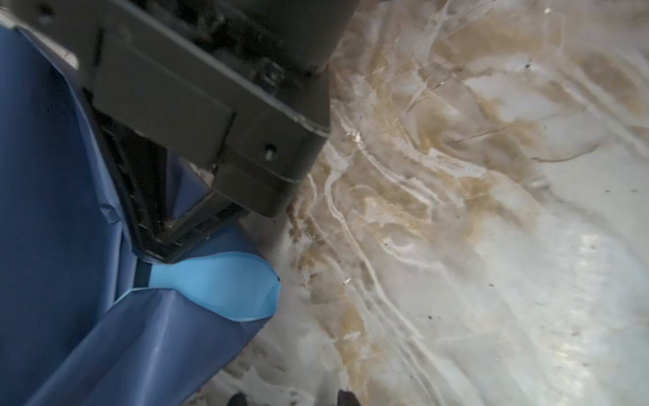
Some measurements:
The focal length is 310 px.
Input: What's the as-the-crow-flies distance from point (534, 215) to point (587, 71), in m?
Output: 0.060
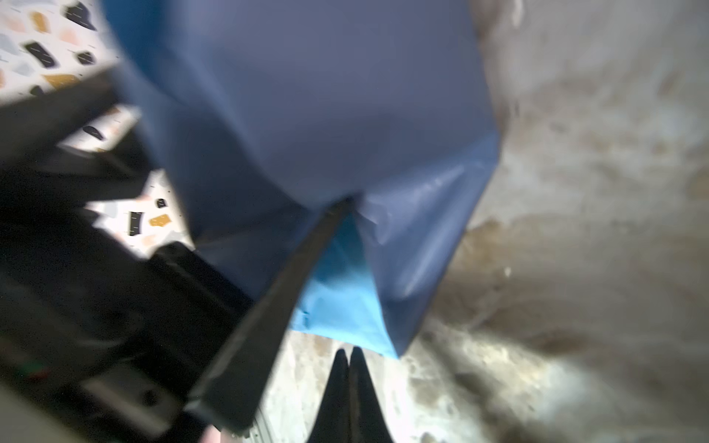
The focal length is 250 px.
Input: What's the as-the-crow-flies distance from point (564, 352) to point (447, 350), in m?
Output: 0.037
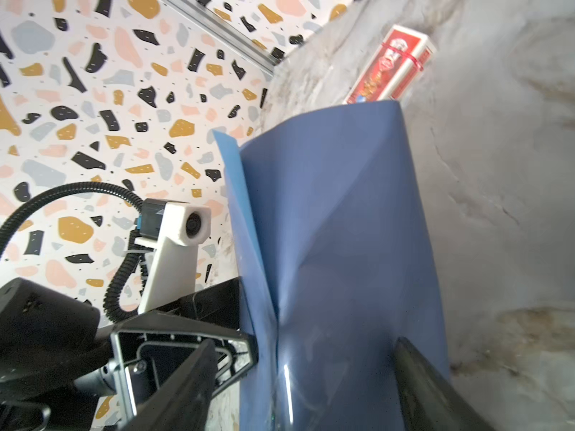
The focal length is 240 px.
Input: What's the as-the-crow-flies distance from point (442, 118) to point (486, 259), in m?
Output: 0.113
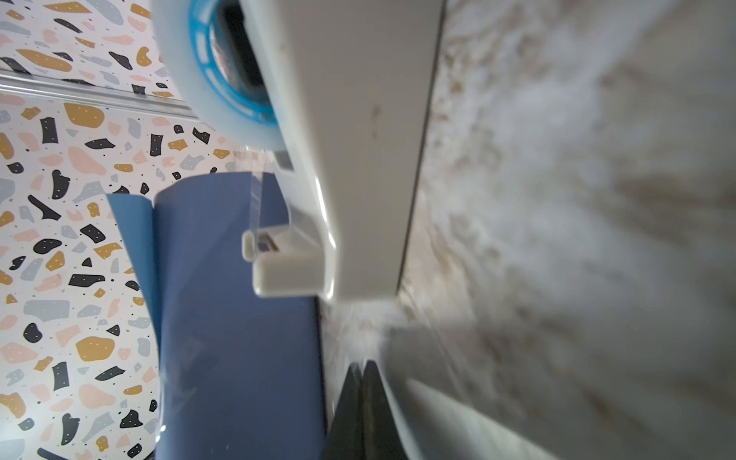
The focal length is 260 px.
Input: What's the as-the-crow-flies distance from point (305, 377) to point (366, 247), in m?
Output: 0.101
